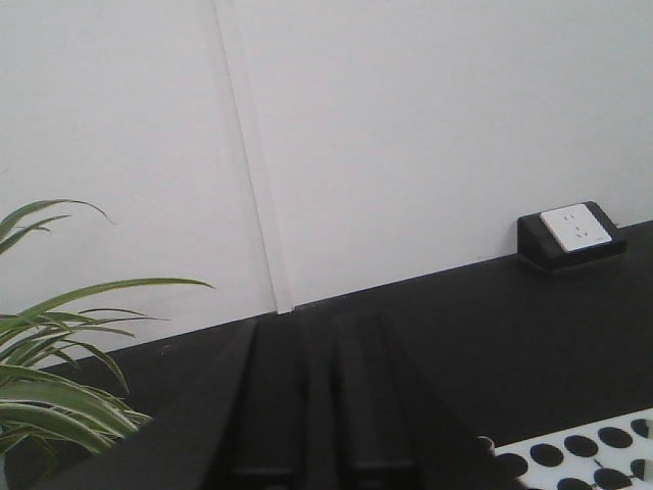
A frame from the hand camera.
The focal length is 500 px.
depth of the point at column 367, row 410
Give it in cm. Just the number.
7.9

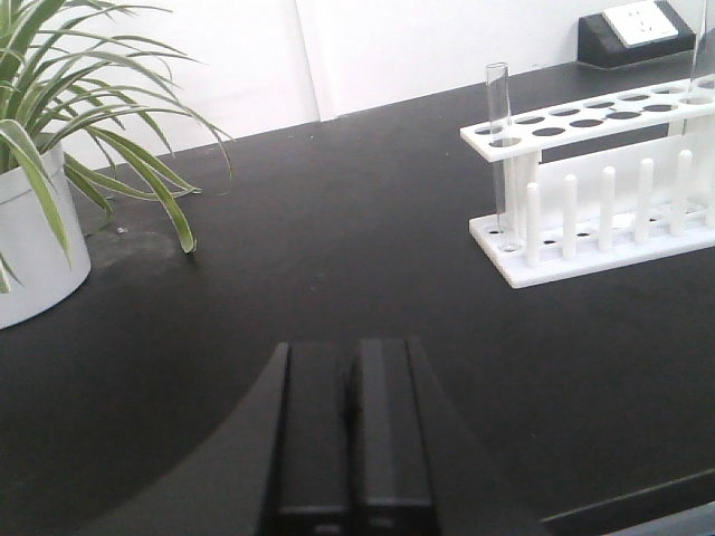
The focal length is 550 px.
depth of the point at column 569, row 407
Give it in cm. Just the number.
30.3

